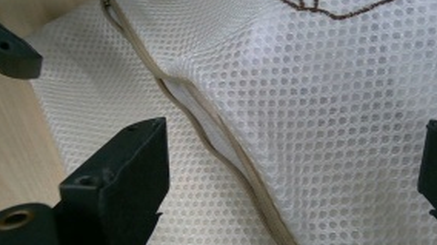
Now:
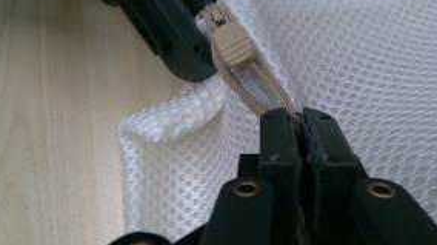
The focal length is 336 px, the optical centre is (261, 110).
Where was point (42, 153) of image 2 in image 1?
out of view
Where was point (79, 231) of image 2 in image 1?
[36, 138]
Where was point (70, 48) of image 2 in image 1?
out of view
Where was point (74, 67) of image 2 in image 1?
hidden
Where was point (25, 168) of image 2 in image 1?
out of view
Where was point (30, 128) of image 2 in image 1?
out of view
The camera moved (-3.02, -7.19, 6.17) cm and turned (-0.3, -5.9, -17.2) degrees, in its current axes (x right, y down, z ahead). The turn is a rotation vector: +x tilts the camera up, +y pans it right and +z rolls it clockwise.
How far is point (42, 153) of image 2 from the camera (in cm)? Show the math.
In image 1: out of view, so can't triangulate
Depth by eye ≈ 16.2 cm
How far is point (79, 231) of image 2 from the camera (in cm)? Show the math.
In image 1: (36, 138)
Lens distortion: small
Corrected for the turn = (36, 138) rotated by (0.3, 5.9, 17.2) degrees = (85, 76)
Parallax in y = 76 - 231 = -155 px
Pixels from centre = 76 - 110 = -34 px
Depth = (focal length * move down - pixels from centre * move ahead) / parallax = (336 * (-7.19) - (-34) * 6.17) / (-155) = (-2415.84 - (-209.78)) / (-155) = -2206.06 / (-155) = 14.2 cm
